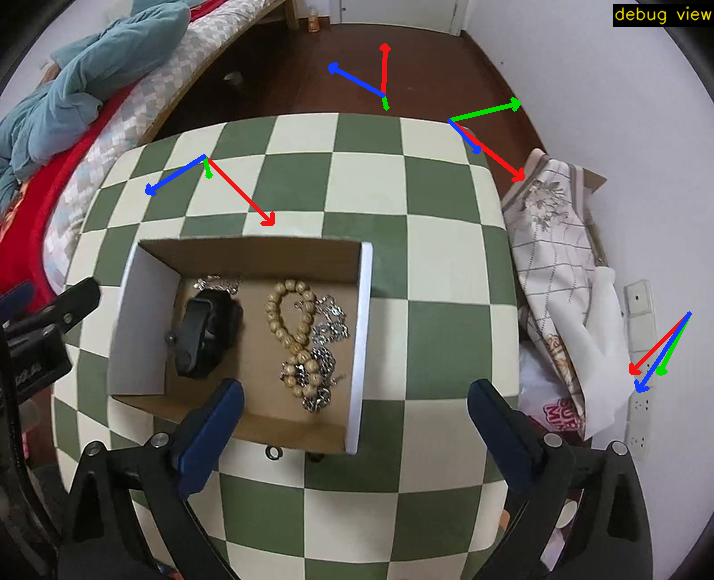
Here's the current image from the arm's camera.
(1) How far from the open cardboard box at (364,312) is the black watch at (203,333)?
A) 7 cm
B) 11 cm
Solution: B)
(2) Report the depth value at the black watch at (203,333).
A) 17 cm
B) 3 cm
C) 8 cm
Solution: A)
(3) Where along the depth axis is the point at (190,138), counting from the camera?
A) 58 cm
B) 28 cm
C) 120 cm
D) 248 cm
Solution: B)
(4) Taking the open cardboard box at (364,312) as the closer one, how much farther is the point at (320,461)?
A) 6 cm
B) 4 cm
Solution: B)
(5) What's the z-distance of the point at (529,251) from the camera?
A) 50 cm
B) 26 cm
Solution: A)
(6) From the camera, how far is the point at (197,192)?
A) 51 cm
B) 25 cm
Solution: B)
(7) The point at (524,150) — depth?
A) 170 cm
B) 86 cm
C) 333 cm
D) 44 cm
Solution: B)
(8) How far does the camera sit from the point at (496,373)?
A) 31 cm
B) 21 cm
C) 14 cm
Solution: B)
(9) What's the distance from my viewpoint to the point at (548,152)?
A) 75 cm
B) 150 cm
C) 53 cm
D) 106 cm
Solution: A)
